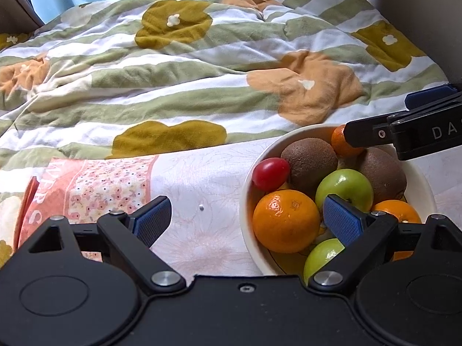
which nearer the red tomato-like fruit located at 273,171 vs the striped quilt located at 254,60	The red tomato-like fruit
the red tomato-like fruit located at 273,171 breadth	3.6 cm
the big orange located at 287,219 z-depth	21.6 cm
